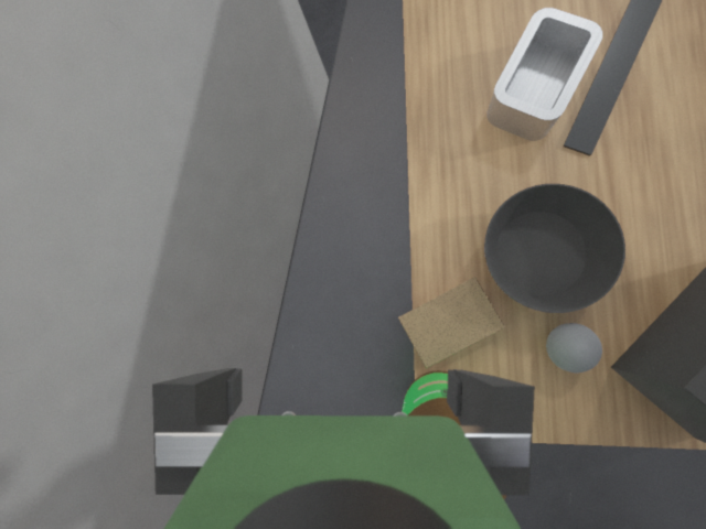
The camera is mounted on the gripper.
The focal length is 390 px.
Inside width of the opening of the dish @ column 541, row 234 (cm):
10.2
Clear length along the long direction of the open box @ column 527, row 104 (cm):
7.7
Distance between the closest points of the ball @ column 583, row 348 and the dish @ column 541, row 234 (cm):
1.3
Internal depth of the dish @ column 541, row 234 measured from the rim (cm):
3.4
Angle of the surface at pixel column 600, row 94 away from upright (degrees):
90
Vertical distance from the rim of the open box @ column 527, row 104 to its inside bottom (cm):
3.3
